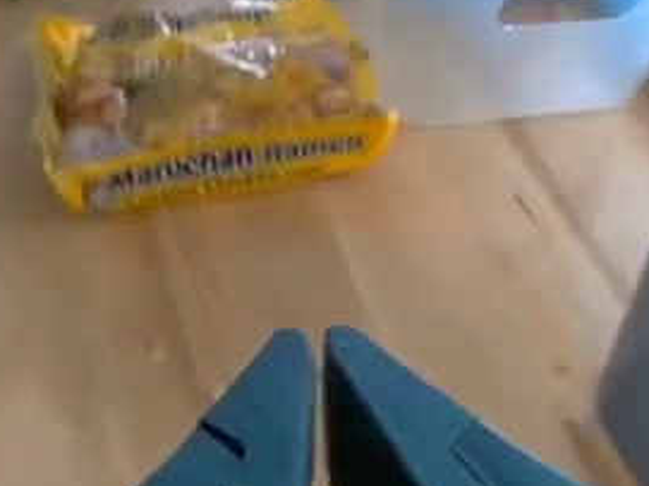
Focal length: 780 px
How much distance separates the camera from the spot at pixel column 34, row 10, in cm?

~37.1 cm

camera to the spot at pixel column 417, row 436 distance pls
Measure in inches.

~2.9 in

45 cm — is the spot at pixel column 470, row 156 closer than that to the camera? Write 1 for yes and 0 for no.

1

